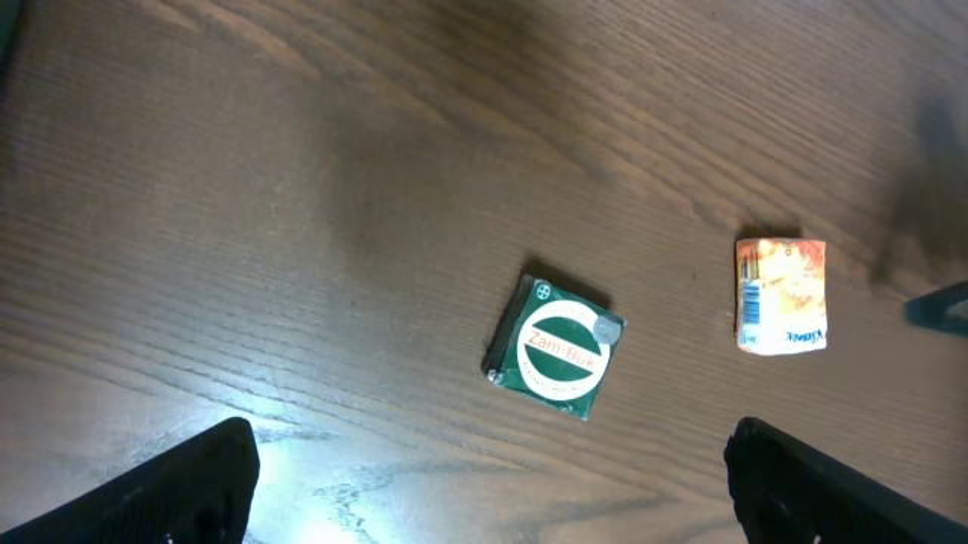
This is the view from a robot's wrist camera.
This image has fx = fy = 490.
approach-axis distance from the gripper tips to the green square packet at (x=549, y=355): 150 mm
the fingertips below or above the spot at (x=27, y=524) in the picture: above
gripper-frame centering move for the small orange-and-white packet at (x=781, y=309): right by 190 mm, down by 87 mm
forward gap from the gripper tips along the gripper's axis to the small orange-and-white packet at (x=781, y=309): 203 mm
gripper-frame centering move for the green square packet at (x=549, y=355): right by 34 mm, down by 86 mm
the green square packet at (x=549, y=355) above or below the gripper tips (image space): above
